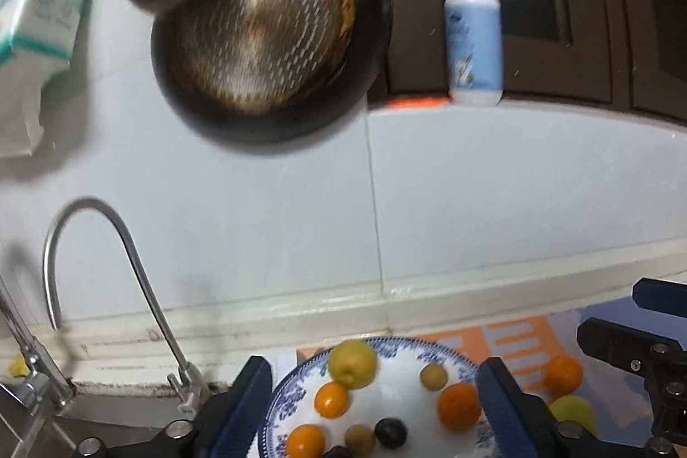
Does the orange at [460, 403] sit sideways between the large yellow-green fruit at [352, 360] and the image's left edge? no
For an arm entering from the right edge of the camera's view, which of the large yellow-green fruit at [352, 360] or the orange at [460, 403] is first in line? the orange
